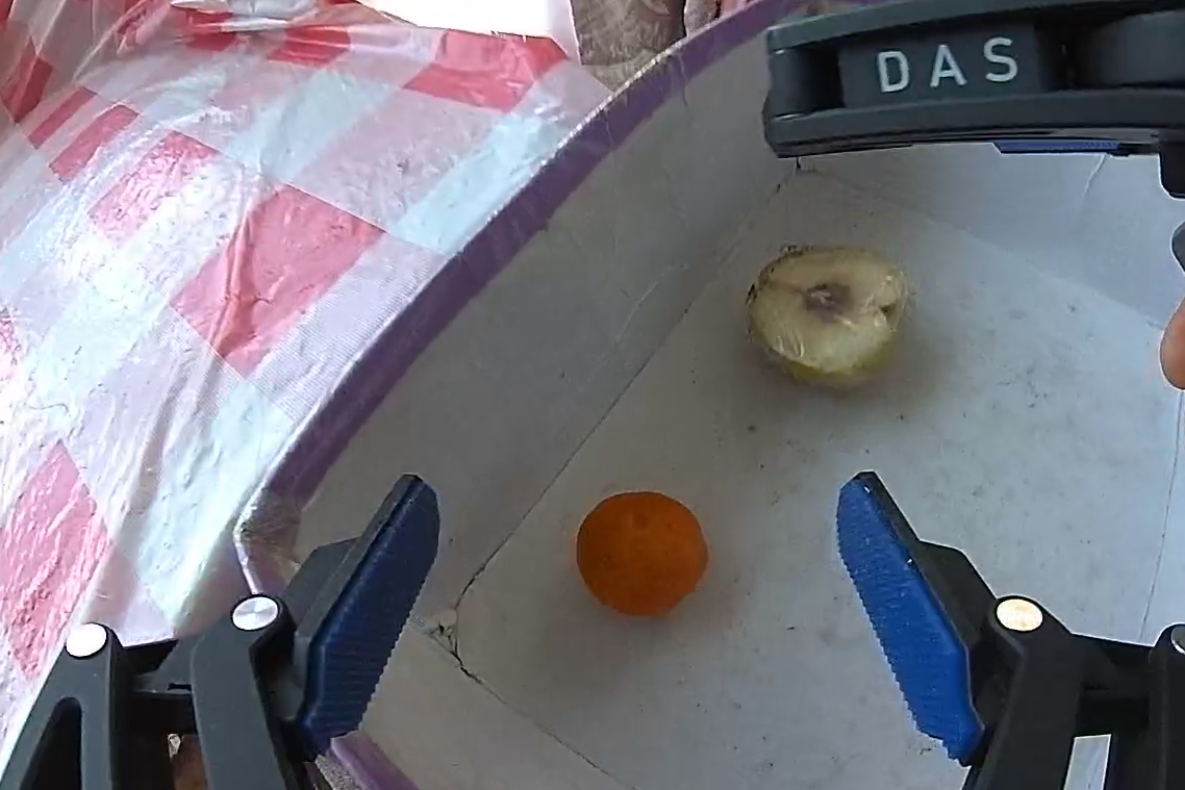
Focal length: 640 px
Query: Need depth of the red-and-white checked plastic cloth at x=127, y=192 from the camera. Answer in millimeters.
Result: 201 millimeters.
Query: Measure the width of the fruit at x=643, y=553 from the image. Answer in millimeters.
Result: About 41 millimeters.
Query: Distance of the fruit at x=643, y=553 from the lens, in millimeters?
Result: I'd estimate 184 millimeters.
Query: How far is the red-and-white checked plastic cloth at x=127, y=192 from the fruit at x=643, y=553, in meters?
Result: Around 0.247 meters.
